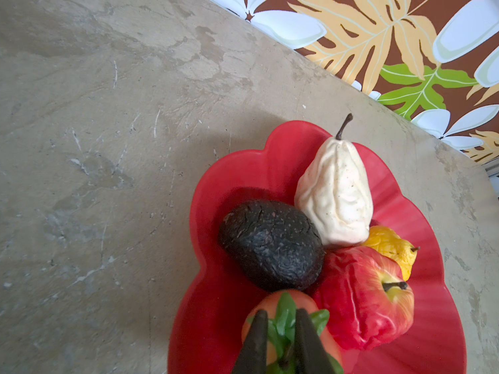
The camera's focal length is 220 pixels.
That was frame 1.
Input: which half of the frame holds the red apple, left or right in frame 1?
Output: right
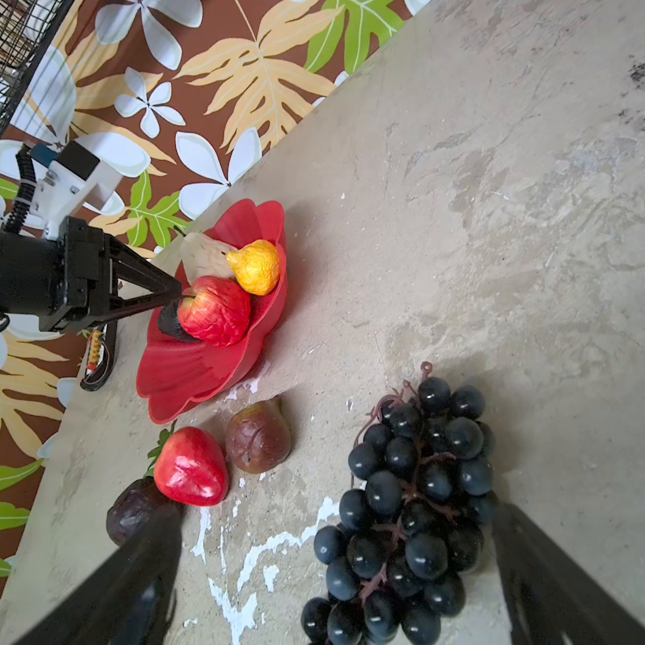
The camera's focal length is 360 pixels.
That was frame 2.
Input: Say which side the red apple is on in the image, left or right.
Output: left
